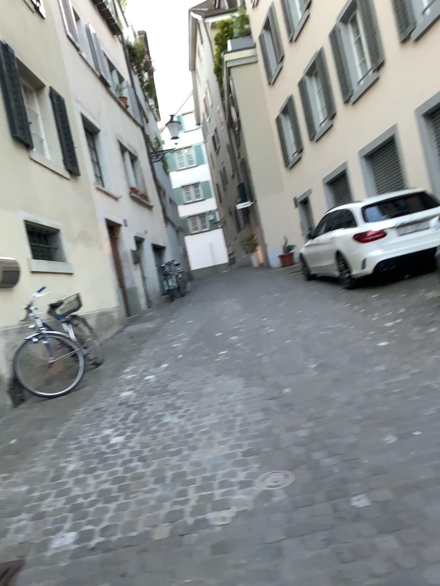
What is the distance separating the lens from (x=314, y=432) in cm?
287

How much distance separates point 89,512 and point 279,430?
1.18 metres

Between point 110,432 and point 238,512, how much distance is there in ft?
5.26

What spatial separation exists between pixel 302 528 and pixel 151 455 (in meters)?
1.26

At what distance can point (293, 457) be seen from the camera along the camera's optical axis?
2613 mm

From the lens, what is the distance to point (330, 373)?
3869 millimetres

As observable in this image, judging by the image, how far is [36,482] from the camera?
2988mm

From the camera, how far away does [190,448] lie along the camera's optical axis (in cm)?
300

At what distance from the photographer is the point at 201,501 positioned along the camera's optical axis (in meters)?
2.37

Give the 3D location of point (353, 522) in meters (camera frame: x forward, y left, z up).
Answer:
(1.98, -0.54, -0.95)

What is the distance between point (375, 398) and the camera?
316cm

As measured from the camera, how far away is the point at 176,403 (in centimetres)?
394

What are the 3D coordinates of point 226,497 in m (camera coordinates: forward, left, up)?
(2.36, -0.04, -1.02)

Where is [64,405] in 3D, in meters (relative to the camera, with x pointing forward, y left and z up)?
(4.49, 1.42, -1.09)

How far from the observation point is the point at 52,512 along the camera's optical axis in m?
2.59
